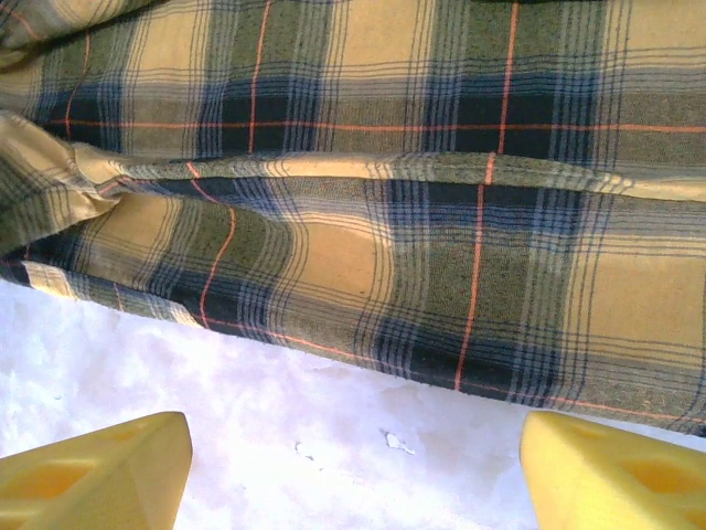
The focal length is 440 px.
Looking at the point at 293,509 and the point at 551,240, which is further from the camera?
the point at 293,509

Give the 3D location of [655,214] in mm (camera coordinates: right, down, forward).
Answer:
(121, -22, 171)

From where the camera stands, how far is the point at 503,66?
201mm

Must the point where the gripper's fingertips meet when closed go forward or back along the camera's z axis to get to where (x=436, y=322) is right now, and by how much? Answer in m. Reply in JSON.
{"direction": "forward", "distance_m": 0.106}

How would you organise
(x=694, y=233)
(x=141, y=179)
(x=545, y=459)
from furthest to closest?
(x=141, y=179) > (x=694, y=233) > (x=545, y=459)

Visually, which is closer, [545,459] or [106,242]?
[545,459]

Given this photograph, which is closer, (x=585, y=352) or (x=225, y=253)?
(x=585, y=352)

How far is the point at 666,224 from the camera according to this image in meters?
0.170

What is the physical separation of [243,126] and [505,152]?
14.2cm

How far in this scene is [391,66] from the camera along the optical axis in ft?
0.718

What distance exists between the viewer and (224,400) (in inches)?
9.81

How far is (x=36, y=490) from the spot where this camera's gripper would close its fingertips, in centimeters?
5.6

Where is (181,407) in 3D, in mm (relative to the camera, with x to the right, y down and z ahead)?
(-103, 82, 258)

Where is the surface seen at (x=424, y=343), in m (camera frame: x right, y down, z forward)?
(0.032, 0.033, 0.193)

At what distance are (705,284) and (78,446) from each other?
0.661ft

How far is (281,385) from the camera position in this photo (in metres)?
0.239

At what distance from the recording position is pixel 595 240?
6.91 inches

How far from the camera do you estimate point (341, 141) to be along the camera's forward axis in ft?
0.746

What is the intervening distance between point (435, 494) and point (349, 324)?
0.095 m

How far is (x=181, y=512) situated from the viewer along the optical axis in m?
0.256

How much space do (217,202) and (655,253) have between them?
0.201 meters

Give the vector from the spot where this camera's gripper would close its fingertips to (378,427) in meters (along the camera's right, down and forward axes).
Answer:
(0.013, 0.046, 0.128)

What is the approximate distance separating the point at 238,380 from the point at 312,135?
0.142 meters

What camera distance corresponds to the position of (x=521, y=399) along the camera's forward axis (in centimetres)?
18.6

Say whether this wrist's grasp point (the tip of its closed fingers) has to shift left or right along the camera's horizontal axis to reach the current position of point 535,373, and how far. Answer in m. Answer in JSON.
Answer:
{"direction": "right", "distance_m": 0.074}

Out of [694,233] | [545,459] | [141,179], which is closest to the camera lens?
[545,459]

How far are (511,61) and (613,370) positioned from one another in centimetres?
14.3
